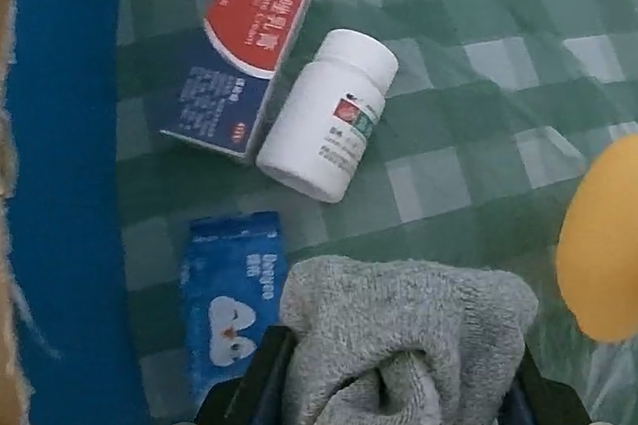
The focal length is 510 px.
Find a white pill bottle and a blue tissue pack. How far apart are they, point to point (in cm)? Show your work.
White pill bottle: at (331, 114), depth: about 20.5 cm
Blue tissue pack: at (233, 303), depth: about 19.3 cm
Difference across the image: about 8.6 cm
Depth difference = 20.5 - 19.3 = 1.2 cm
Straight-line distance = sqrt(difference across the image^2 + depth difference^2) = sqrt(8.6^2 + 1.2^2) = 8.7 cm
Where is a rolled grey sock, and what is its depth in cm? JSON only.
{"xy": [401, 385], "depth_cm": 9.0}
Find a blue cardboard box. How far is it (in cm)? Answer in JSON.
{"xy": [56, 114], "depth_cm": 14.9}
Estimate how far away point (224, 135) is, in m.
0.21
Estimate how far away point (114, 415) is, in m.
0.16
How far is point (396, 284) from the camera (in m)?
0.10
